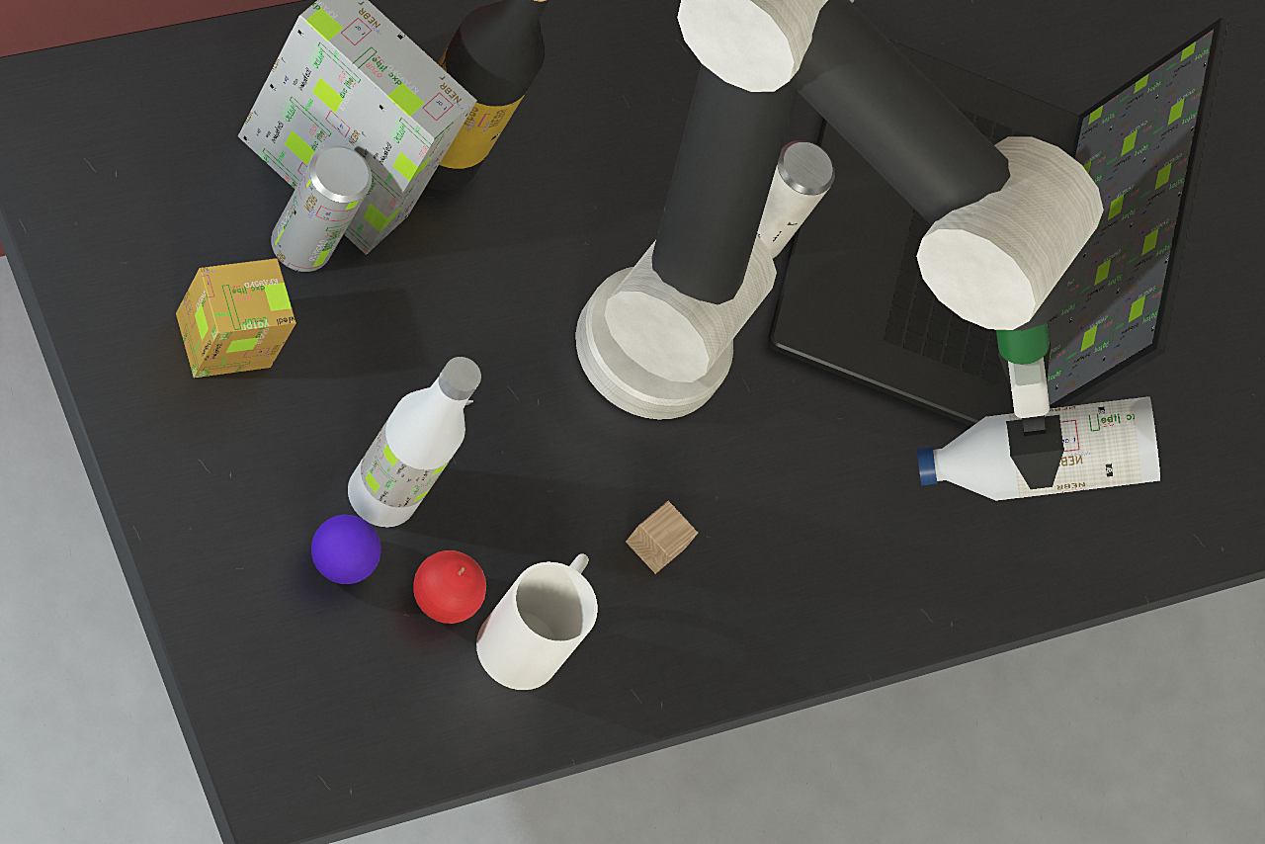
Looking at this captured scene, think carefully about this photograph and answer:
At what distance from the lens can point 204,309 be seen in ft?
11.475

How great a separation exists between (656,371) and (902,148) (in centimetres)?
43.9

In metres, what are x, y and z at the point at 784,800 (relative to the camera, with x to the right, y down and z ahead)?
(0.153, 0.381, 4.326)

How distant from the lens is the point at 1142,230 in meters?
3.723

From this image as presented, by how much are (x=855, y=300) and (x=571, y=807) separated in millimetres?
722

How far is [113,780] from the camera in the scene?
4099mm

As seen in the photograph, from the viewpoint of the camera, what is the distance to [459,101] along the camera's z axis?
137.70 inches

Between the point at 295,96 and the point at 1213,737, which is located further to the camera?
the point at 1213,737

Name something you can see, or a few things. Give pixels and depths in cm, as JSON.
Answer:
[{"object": "box", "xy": [358, 109], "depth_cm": 351.6}, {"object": "block", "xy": [661, 537], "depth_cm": 358.3}]

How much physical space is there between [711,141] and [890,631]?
0.513 meters

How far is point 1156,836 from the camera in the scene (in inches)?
175.19

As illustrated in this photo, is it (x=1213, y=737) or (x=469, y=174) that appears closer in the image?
(x=469, y=174)

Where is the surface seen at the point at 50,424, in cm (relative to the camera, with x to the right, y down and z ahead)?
(-57.4, 0.2, 423.8)

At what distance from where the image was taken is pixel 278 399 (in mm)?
3563

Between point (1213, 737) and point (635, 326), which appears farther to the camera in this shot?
point (1213, 737)

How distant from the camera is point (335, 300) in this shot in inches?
142.56

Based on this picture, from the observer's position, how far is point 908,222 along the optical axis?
3.833 m

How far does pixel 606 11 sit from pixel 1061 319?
491 millimetres
